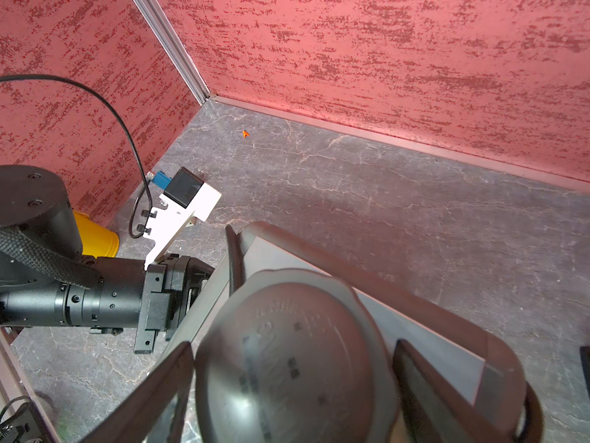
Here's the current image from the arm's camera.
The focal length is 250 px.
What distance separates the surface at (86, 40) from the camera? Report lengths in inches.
19.6 in
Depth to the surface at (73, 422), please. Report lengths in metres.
0.416 m
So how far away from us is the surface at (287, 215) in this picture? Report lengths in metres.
0.488 m
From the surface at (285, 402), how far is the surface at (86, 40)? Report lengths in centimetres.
72.8 cm
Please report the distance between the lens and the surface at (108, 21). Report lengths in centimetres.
51.8 cm
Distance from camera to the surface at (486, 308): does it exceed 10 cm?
yes
